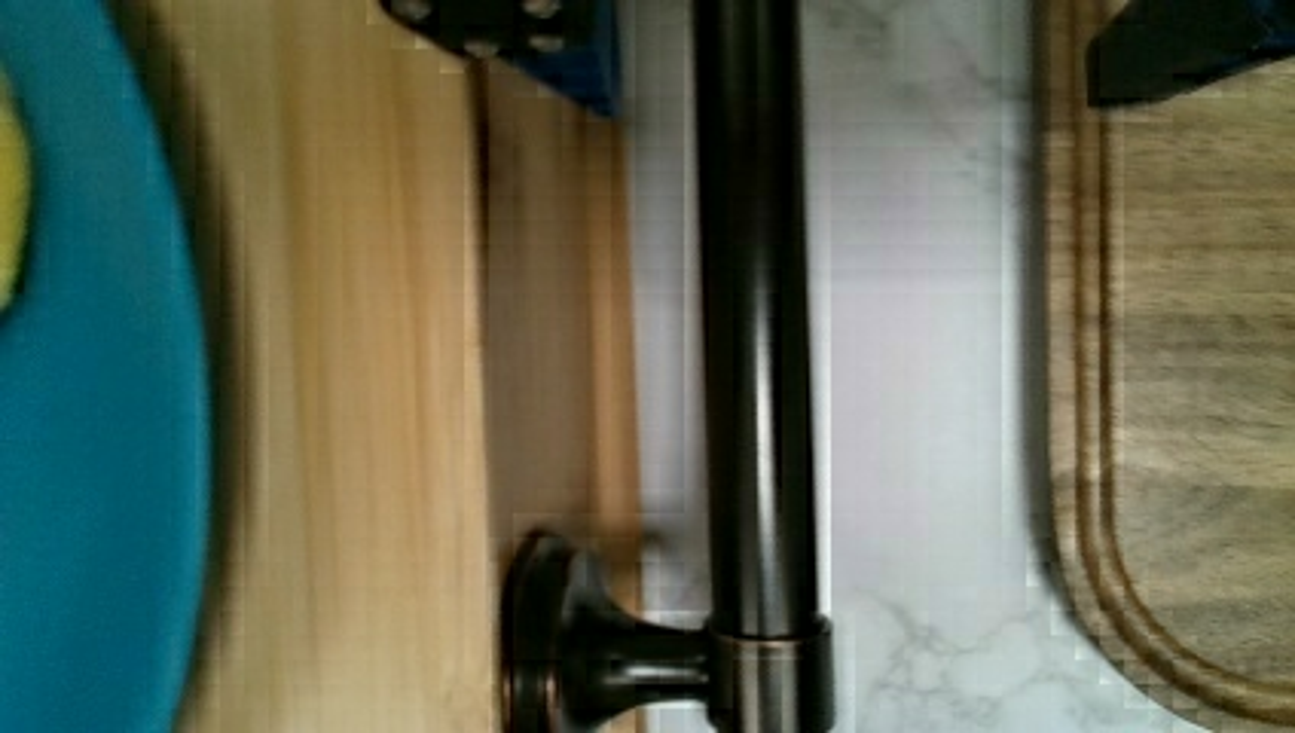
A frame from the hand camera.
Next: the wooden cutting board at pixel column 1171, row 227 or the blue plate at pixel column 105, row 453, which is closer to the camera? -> blue plate
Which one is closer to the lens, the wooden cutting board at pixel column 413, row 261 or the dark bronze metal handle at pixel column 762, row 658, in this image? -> wooden cutting board
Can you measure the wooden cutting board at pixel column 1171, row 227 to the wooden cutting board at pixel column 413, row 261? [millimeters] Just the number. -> 186
